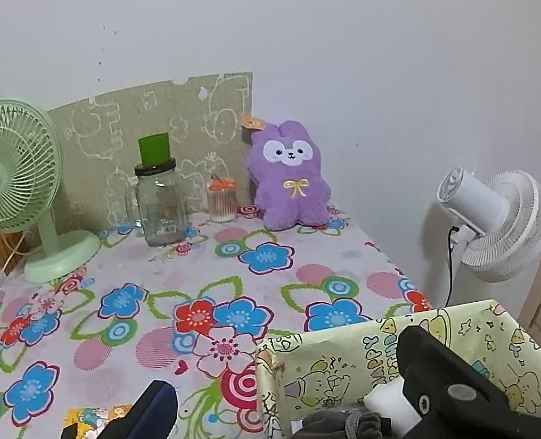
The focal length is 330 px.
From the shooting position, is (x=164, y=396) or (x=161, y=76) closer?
(x=164, y=396)

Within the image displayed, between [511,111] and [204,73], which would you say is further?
[511,111]

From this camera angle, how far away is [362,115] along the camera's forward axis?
684 mm

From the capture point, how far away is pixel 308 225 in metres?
0.59

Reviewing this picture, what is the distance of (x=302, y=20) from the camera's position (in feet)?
1.91

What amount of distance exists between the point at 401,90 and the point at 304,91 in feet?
0.74

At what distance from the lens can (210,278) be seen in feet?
1.46

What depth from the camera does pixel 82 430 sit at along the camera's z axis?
0.654 feet

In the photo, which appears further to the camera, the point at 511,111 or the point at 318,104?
the point at 511,111

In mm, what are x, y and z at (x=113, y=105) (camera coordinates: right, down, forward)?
(-312, -242, 578)

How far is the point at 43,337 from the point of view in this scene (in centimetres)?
34.6

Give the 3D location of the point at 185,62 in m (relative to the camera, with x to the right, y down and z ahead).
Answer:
(-0.170, -0.314, 0.579)

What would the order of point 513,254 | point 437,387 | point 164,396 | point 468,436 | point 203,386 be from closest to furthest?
1. point 468,436
2. point 437,387
3. point 164,396
4. point 203,386
5. point 513,254

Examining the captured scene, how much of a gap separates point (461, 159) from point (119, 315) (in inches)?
33.40

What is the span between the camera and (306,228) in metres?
0.58

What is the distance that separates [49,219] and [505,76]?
112.5 cm

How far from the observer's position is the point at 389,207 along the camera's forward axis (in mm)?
781

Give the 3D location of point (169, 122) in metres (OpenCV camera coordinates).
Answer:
(-0.201, -0.200, 0.618)

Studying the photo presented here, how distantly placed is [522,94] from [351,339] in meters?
0.96

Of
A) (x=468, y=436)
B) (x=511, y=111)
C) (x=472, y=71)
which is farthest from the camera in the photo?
(x=511, y=111)

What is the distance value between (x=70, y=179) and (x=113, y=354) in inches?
17.84

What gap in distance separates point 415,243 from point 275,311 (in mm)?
609

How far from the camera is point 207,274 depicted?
456mm
